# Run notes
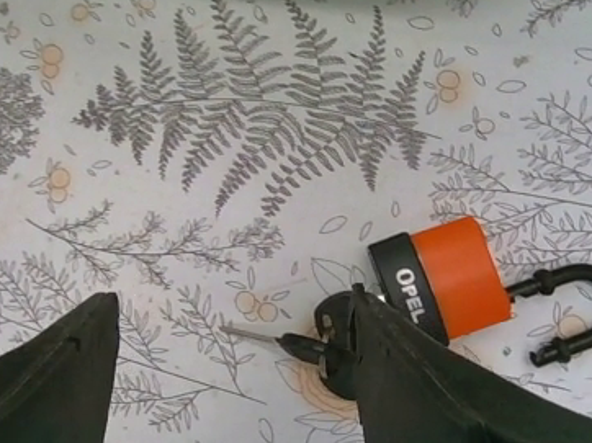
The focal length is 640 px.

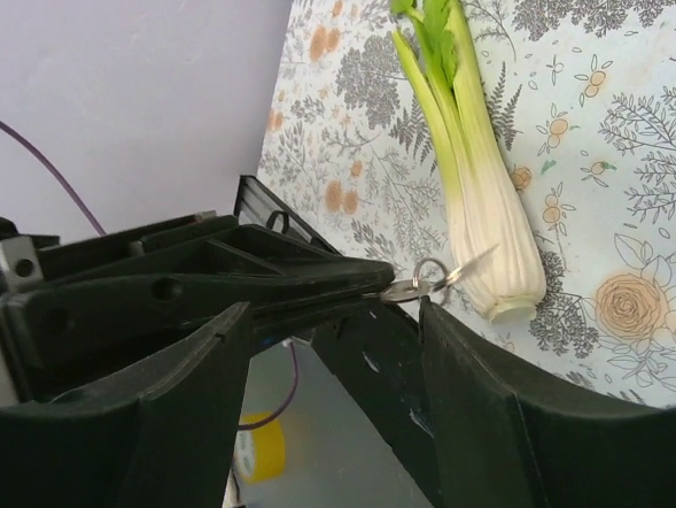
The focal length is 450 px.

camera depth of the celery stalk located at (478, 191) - 32 centimetres
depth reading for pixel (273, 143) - 72 centimetres
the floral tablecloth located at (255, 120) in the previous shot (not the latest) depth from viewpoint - 28 centimetres
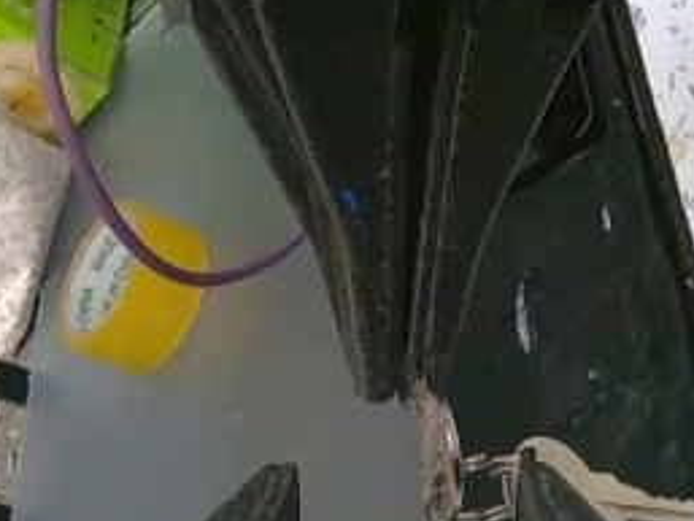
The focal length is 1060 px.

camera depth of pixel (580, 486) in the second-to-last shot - 6 centimetres
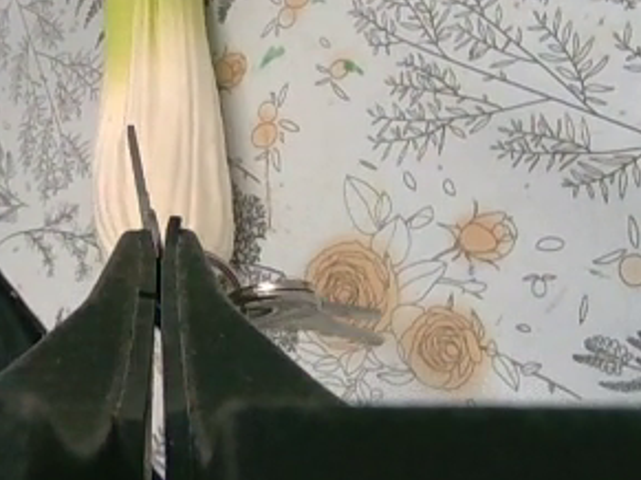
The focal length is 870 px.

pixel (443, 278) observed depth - 30 centimetres
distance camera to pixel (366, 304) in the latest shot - 32 centimetres
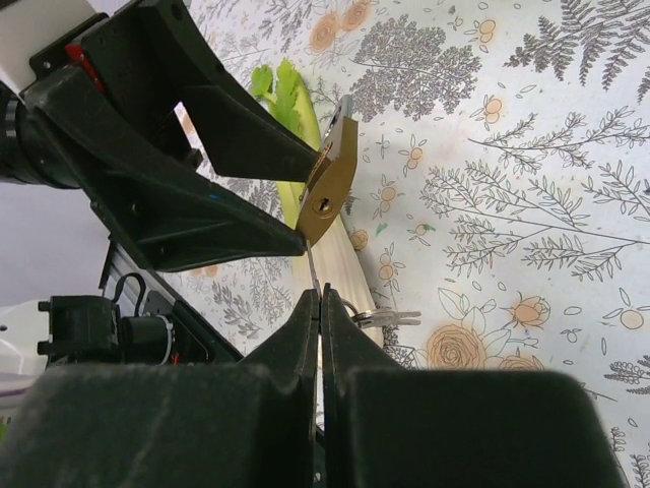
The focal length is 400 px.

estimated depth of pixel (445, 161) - 28 centimetres
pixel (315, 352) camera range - 9 centimetres
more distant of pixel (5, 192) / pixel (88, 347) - pixel (5, 192)
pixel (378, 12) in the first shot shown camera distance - 28 centimetres
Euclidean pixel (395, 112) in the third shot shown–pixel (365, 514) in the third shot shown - 33 centimetres
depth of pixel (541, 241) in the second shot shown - 32 centimetres
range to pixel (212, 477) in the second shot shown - 10 centimetres
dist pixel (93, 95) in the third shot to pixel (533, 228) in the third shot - 52 centimetres
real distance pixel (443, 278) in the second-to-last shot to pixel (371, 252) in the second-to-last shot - 3 centimetres
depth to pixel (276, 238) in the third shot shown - 59 centimetres
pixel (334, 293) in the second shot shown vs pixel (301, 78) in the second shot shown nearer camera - pixel (334, 293) in the second shot shown
